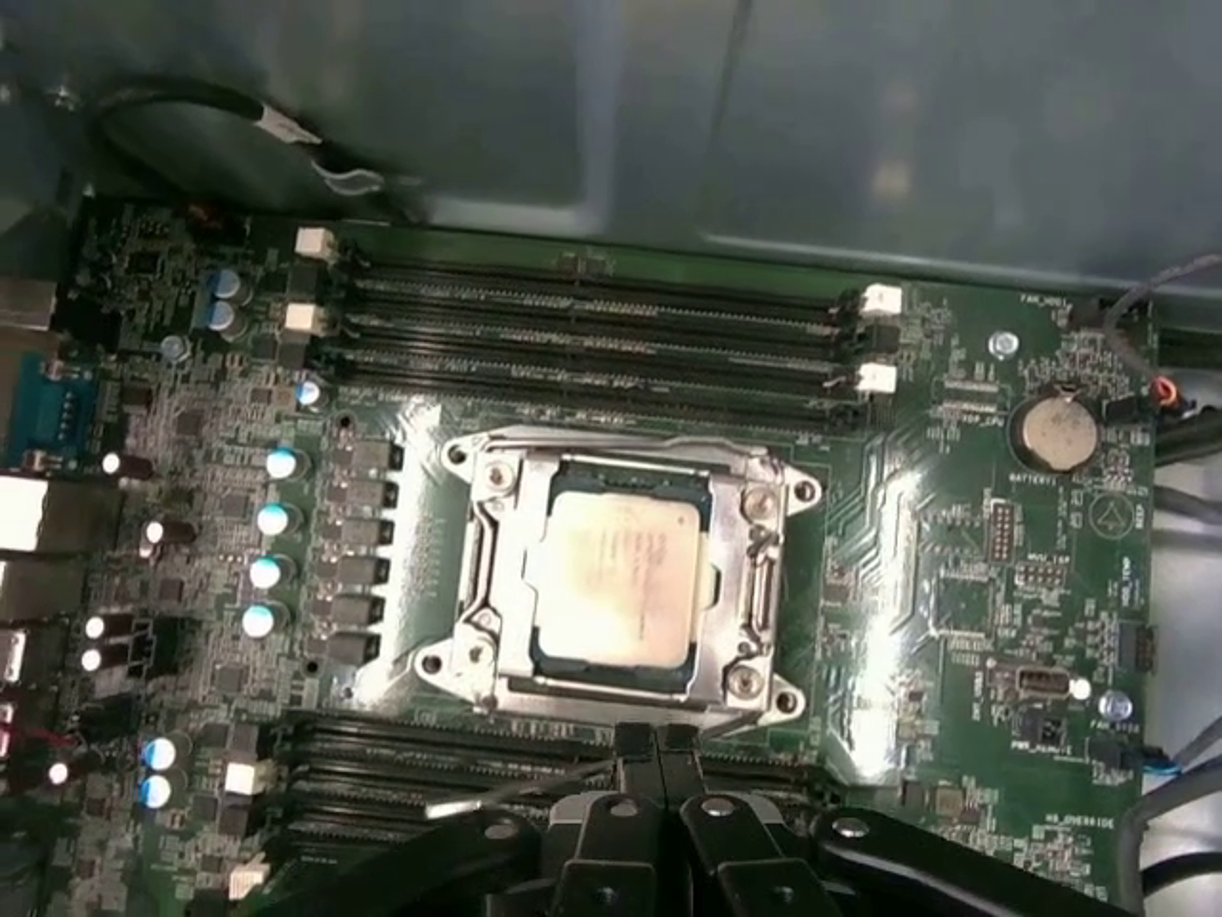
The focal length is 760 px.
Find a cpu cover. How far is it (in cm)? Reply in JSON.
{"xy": [762, 575], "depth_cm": 19.7}
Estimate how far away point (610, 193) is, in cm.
18.6
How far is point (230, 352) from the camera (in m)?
0.21
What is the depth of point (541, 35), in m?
0.13
